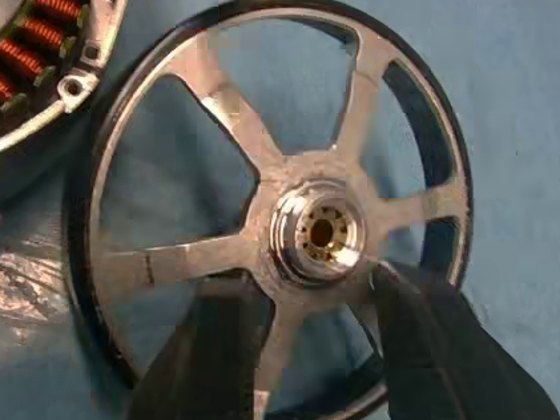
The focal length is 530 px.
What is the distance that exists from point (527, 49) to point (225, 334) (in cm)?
17.4

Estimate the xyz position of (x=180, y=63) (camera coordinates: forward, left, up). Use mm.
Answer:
(93, 18, 26)

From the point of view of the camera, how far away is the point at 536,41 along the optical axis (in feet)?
0.650

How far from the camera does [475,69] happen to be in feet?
0.593

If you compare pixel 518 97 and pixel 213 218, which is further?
pixel 518 97

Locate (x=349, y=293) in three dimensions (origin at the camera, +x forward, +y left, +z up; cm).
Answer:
(10.0, -1.3, -1.6)

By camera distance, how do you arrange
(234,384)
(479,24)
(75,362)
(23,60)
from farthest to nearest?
(479,24), (75,362), (23,60), (234,384)

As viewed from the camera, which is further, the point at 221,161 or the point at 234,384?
the point at 221,161

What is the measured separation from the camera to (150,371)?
0.069m

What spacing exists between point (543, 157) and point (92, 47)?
159 mm

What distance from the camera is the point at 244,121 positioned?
9.7 cm

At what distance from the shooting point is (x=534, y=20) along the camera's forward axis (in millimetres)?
200

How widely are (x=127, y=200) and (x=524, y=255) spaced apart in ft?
0.422

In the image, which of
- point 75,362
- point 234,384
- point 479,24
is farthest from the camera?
point 479,24

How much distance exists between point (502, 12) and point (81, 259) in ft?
0.571

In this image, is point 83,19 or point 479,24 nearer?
point 83,19

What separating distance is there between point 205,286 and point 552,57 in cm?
17.8

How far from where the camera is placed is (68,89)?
0.300ft

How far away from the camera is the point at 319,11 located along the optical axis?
4.07 inches

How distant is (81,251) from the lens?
87 mm

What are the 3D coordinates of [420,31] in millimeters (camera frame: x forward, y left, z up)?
(171, -45, 57)

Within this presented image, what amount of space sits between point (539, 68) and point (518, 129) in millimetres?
29

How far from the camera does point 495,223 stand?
17.2 centimetres
